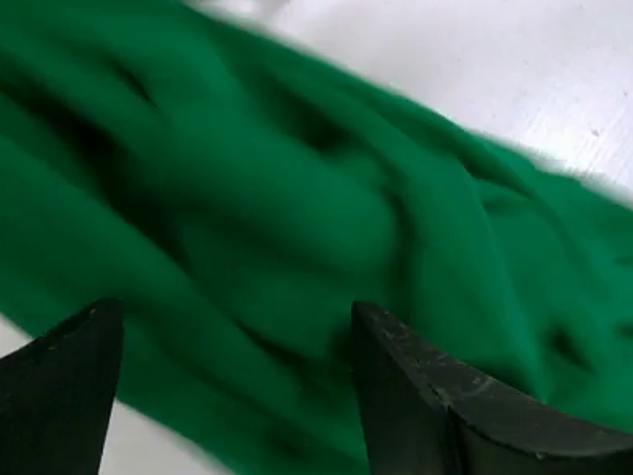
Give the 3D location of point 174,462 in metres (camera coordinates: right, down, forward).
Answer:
(-0.093, 0.149, 0.406)

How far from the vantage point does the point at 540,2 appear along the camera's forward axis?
0.463m

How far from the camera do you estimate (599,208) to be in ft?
1.180

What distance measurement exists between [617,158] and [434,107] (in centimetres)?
12.2

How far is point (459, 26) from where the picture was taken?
47.5 centimetres

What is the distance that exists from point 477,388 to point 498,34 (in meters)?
0.420

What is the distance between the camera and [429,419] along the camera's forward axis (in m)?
0.083

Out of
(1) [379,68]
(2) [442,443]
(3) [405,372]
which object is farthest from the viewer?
(1) [379,68]

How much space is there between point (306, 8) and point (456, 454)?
0.500 meters

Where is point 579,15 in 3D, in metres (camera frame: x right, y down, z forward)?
(0.179, -0.153, 0.451)

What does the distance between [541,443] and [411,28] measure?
459 mm

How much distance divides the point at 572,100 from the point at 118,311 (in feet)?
1.212

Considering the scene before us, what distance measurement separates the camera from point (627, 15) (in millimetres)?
441

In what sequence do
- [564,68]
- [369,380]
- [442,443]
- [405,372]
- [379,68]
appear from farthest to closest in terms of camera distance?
[379,68]
[564,68]
[369,380]
[405,372]
[442,443]

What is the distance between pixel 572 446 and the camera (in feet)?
0.214

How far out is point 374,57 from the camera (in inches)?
19.13

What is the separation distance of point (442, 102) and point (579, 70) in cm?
8.9

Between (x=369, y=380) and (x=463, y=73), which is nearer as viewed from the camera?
(x=369, y=380)

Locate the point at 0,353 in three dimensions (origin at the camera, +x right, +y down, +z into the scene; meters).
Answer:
(-0.252, 0.093, 0.479)

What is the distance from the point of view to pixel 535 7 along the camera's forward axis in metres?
0.463

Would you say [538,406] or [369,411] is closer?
[538,406]

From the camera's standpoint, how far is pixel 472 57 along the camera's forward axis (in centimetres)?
46.2

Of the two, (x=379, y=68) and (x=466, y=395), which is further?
(x=379, y=68)
